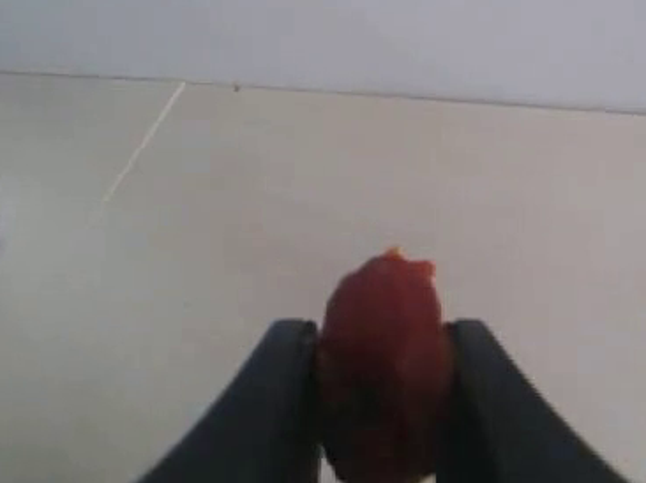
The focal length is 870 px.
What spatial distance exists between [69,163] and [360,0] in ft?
2.083

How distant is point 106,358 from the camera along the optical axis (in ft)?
2.314

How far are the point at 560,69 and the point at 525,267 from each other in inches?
4.05

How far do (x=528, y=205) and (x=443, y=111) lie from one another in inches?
4.73

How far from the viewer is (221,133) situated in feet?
2.553

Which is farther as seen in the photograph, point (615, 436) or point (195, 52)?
point (195, 52)

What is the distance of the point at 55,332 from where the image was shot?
31.60 inches

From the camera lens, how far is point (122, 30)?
2.743 ft

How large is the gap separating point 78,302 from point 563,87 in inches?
20.00

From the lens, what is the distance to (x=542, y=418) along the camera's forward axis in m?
0.091

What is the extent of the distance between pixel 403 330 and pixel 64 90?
1203 millimetres

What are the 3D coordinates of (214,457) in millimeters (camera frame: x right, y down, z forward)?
(-10, 20, 85)

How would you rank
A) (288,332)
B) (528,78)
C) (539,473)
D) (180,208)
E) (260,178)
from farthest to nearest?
(180,208)
(260,178)
(528,78)
(288,332)
(539,473)

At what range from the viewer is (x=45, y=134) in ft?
3.830

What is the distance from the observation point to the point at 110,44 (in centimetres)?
92.6

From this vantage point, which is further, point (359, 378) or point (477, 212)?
point (477, 212)

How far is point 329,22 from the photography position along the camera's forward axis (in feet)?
1.767

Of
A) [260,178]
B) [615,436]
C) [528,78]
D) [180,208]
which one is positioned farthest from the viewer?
[180,208]

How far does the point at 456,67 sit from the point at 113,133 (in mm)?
570

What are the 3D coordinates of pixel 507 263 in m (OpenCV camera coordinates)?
(0.095, 0.011, 0.446)

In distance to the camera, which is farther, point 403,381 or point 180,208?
point 180,208

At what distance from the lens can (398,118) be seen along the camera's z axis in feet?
1.926

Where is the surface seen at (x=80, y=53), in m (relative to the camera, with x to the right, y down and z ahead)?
(-0.291, -0.226, 1.049)
